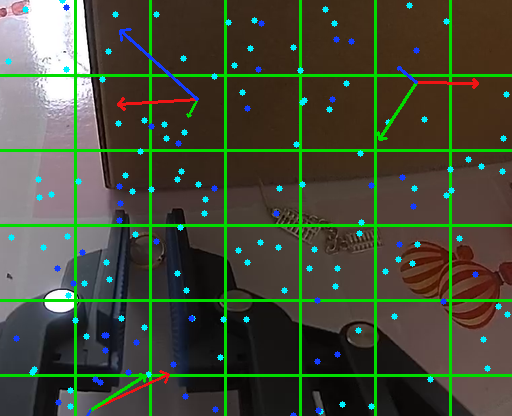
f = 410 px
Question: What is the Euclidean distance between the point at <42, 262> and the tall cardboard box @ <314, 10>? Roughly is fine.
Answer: Around 11 cm

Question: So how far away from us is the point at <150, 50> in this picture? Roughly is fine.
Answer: Around 9 cm

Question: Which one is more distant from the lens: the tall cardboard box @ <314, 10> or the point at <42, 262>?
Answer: The point at <42, 262>

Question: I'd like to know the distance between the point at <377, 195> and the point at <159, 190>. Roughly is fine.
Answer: Around 9 cm

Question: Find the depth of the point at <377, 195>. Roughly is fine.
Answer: Around 16 cm

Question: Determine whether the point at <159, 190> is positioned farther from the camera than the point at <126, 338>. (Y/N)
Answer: Y

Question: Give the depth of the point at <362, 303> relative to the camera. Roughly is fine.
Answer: Around 13 cm

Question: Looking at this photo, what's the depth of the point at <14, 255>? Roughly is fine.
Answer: Around 12 cm

